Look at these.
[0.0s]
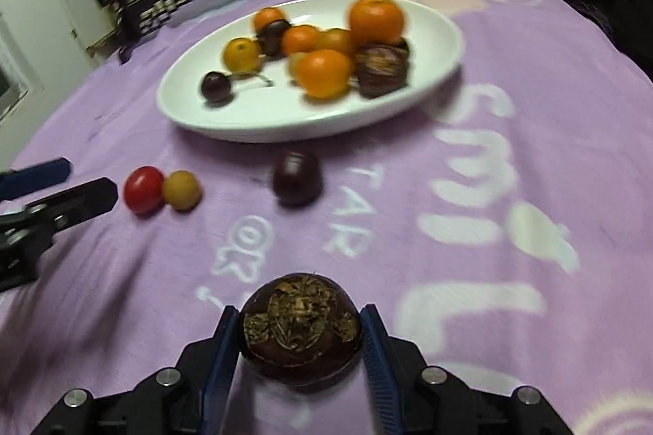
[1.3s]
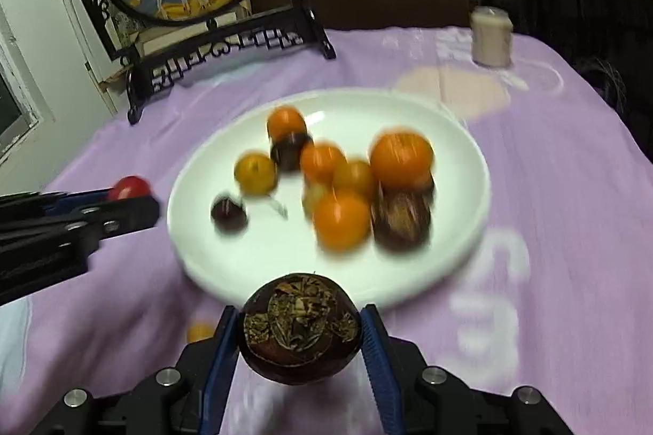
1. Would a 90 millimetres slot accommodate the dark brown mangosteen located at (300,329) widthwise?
yes
